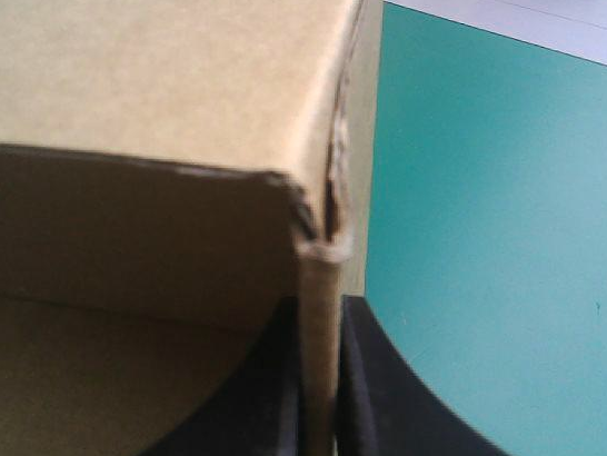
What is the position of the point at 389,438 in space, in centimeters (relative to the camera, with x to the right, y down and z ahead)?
(1.1, 2.6, 7.1)

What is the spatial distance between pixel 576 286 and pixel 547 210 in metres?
0.052

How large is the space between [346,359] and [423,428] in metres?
0.023

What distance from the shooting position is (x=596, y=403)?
0.241 metres

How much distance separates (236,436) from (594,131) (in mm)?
357

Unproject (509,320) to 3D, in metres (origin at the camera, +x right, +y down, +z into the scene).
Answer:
(0.100, 0.045, 0.268)

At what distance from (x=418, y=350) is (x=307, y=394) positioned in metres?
0.178

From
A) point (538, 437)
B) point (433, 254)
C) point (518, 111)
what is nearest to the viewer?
point (538, 437)

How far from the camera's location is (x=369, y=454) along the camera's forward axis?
0.067 m

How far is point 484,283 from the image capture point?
283 mm

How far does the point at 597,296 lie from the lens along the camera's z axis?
273 mm

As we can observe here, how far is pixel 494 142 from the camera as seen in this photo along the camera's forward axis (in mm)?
352

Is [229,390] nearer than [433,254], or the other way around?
[229,390]

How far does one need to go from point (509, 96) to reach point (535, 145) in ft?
0.176

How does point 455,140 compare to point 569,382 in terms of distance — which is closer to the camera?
point 569,382

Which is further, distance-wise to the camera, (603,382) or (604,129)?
(604,129)

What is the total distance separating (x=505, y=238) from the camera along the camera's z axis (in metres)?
0.301

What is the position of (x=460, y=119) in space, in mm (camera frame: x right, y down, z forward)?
(108, -74, 371)

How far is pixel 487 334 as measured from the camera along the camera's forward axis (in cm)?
26.4

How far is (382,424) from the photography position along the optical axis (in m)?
0.074

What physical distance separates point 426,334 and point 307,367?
18.7 centimetres

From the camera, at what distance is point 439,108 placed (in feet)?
1.252

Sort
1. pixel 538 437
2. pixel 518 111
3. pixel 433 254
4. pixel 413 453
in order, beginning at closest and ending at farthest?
pixel 413 453
pixel 538 437
pixel 433 254
pixel 518 111
